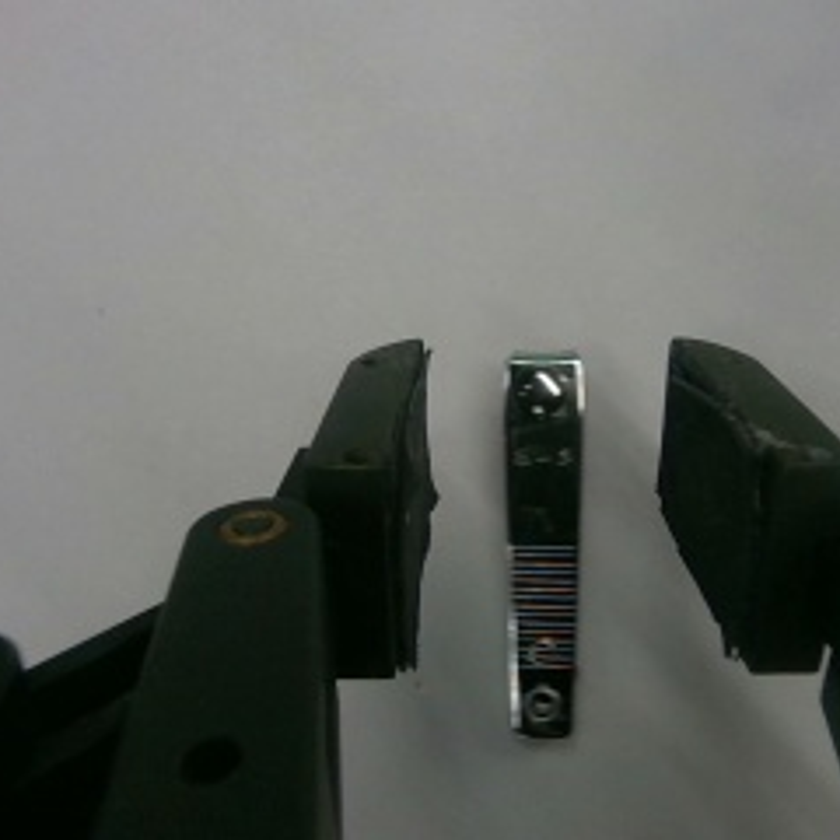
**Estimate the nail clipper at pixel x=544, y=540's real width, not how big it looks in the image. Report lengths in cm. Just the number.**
1.1

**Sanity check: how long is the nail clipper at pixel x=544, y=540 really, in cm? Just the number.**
5.7

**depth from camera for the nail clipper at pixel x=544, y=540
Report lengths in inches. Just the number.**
4.5

